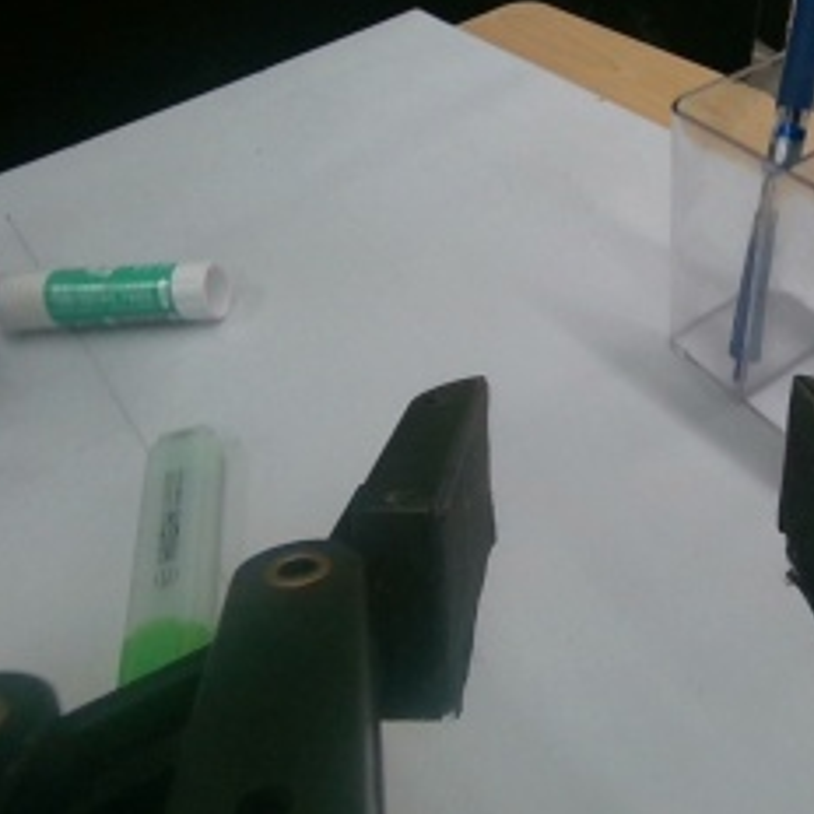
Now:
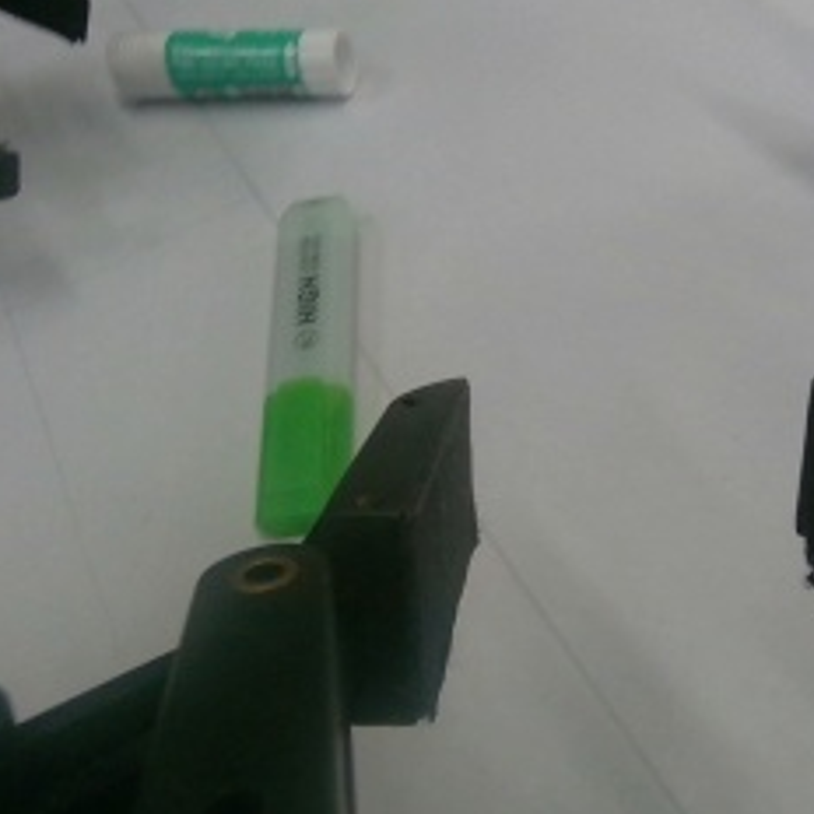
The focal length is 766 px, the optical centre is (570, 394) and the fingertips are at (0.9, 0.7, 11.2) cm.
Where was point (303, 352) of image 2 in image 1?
[162, 591]
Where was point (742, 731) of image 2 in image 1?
out of view
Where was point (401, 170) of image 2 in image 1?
[269, 389]
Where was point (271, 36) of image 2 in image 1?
[146, 272]
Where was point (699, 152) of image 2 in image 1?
[539, 359]
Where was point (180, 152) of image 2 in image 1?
[57, 382]
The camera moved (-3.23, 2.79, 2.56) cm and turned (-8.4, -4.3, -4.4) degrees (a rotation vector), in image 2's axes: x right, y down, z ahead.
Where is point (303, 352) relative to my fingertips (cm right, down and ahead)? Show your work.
Same point in image 1: (162, 591)
Lens distortion: small
With the camera's turn undone = (162, 591) rotated by (8.4, 4.3, 4.4) degrees = (233, 442)
Shift in y = 442 - 352 = 90 px
Pixels from centre = 442 - 394 = 48 px
Depth = (focal length * move down - pixels from centre * move ahead) / shift = (766 * 2.79 - 48 * 2.56) / 90 = (2137.14 - 122.88) / 90 = 2014.26 / 90 = 22.4 cm
Right of the camera = (x - centre x) * depth / focal length = (303 - 570) * 22.4 / 766 = -7.8 cm
Down from the camera = (y - centre y) * depth / focal length = (352 - 394) * 22.4 / 766 = -1.2 cm
From the fingertips = (right, down, depth) - fingertips = (-7.8, -1.2, 22.4) - (0.9, 0.7, 11.2) = (-8.7, -1.9, 11.2) cm
Between the fingers? no
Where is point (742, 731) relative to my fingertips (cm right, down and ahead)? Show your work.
Same point in image 1: out of view, so can't triangulate
Depth ~ 16.8 cm
Right of the camera = (x - centre x) * depth / focal length = (742 - 570) * 16.8 / 766 = 3.8 cm
Down from the camera = (y - centre y) * depth / focal length = (731 - 394) * 16.8 / 766 = 7.4 cm
From the fingertips = (right, down, depth) - fingertips = (3.8, 7.4, 16.8) - (0.9, 0.7, 11.2) = (2.9, 6.7, 5.6) cm
Between the fingers? no
